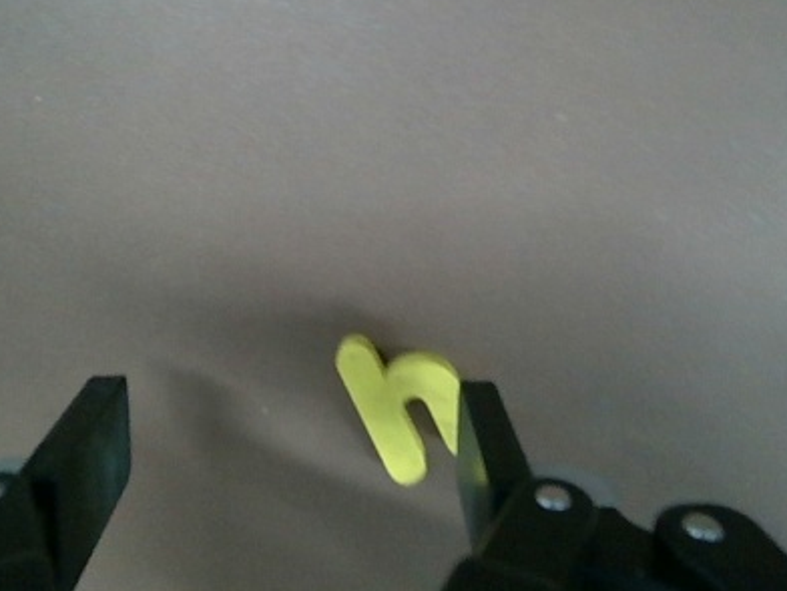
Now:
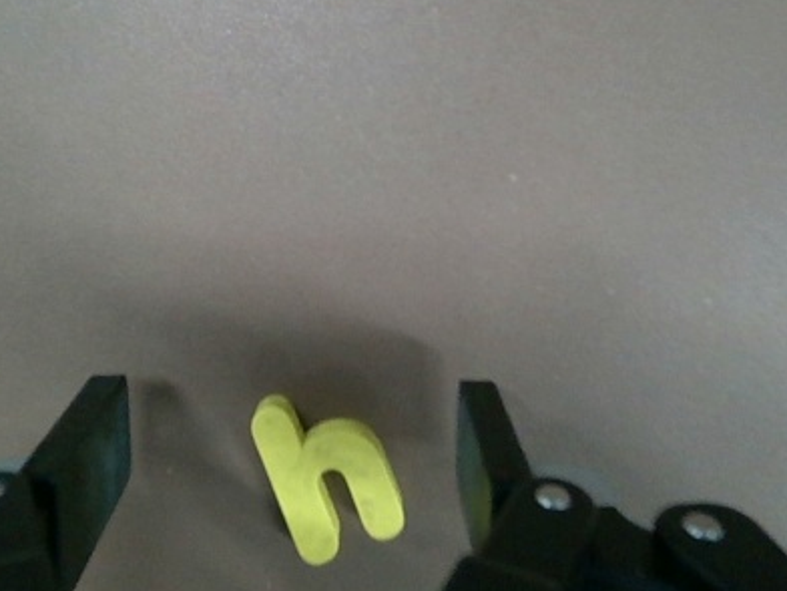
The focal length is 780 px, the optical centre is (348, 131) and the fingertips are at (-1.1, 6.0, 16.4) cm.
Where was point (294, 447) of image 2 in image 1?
[377, 379]
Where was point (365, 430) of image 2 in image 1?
[442, 360]
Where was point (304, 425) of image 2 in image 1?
[384, 359]
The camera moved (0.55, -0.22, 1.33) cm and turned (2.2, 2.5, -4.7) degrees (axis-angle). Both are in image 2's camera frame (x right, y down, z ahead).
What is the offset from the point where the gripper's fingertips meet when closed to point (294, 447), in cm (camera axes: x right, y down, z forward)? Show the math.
Match in image 1: (377, 379)
Lens distortion: small
Corrected for the turn = (377, 379) rotated by (-2.2, -2.5, 4.7) degrees = (321, 413)
Parallax in y = 413 − 447 = -34 px
Pixels from centre = 413 − 131 = 282 px
Depth = (focal length × move down − pixels from centre × move ahead) ÷ parallax = (780 × (-0.22) − 282 × 1.33) ÷ (-34) = (-171.6 − 375.06) ÷ (-34) = -546.66 ÷ (-34) = 16.1 cm
Right of the camera = (x − centre x) × depth ÷ focal length = (294 − 348) × 16.1 ÷ 780 = -1.1 cm
Down from the camera = (y − centre y) × depth ÷ focal length = (447 − 131) × 16.1 ÷ 780 = 6.5 cm
From the fingertips = (right, down, depth) − fingertips = (-1.1, 6.5, 16.1) − (-1.1, 6.0, 16.4) = (0.0, 0.5, -0.3) cm
If I closed now, would that point be between the fingertips? yes
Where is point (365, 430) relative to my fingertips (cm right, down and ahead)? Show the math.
Match in image 1: (442, 360)
Lens distortion: small
Corrected for the turn = (442, 360) rotated by (-2.2, -2.5, 4.7) degrees = (388, 398)
Parallax in y = 398 − 430 = -32 px
Pixels from centre = 398 − 131 = 267 px
Depth = (focal length × move down − pixels from centre × move ahead) ÷ parallax = (780 × (-0.22) − 267 × 1.33) ÷ (-32) = (-171.6 − 355.11) ÷ (-32) = -526.71 ÷ (-32) = 16.5 cm
Right of the camera = (x − centre x) × depth ÷ focal length = (365 − 348) × 16.5 ÷ 780 = 0.4 cm
Down from the camera = (y − centre y) × depth ÷ focal length = (430 − 131) × 16.5 ÷ 780 = 6.3 cm
From the fingertips = (right, down, depth) − fingertips = (0.4, 6.3, 16.5) − (-1.1, 6.0, 16.4) = (1.5, 0.3, 0.1) cm
If I closed now, would that point be between the fingertips? yes
